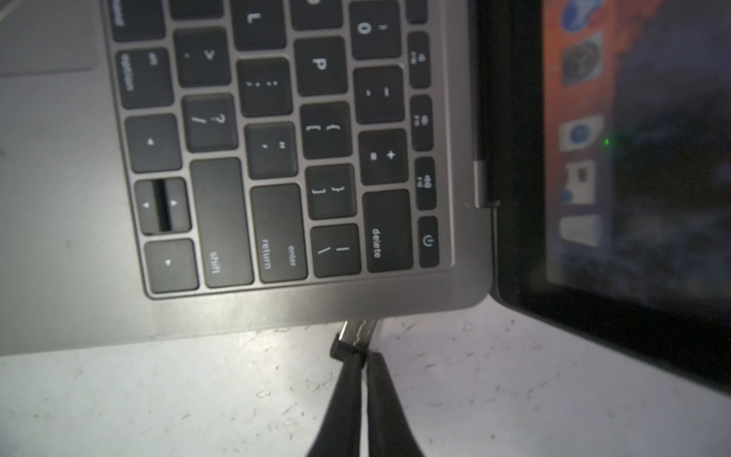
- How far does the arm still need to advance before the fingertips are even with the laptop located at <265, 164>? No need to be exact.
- 2 centimetres
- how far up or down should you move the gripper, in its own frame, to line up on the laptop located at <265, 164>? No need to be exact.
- up: 7 centimetres
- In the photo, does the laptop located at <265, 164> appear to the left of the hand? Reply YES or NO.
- YES
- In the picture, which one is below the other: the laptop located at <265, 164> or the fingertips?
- the fingertips
